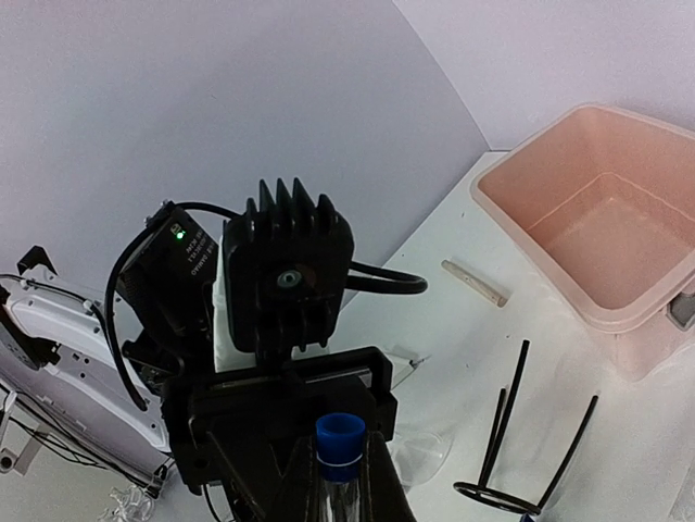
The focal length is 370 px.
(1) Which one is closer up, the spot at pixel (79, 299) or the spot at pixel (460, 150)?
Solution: the spot at pixel (79, 299)
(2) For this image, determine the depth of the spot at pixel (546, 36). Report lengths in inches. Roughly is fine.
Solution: approximately 18 inches
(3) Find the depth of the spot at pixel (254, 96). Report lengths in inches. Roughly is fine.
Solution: approximately 23 inches
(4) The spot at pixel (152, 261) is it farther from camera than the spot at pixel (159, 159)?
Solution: no
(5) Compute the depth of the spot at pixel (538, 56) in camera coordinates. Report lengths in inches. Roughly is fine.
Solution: approximately 19 inches
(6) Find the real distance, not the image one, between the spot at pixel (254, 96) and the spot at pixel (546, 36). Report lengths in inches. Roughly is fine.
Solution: approximately 19 inches
